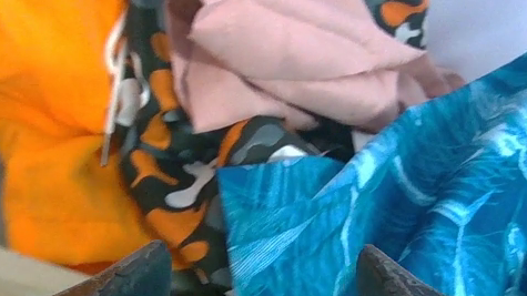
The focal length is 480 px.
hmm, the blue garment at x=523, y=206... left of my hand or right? right
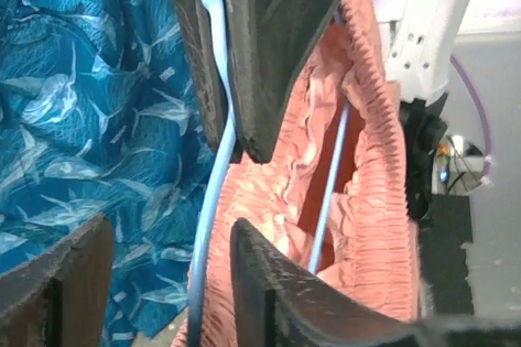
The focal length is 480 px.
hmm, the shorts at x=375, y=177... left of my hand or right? right
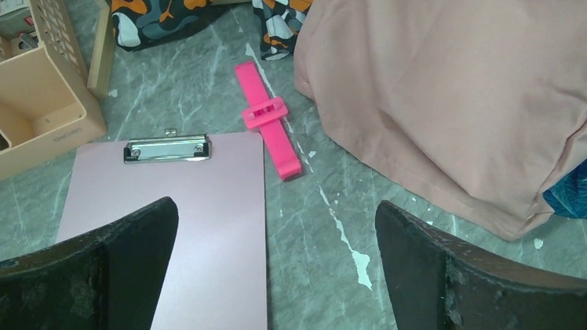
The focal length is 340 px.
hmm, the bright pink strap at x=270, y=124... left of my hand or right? left
